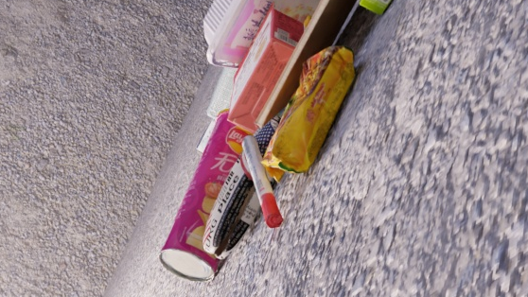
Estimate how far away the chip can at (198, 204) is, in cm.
105.0
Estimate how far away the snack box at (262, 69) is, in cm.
100.5
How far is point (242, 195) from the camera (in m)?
0.902
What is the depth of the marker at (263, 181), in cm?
84.7
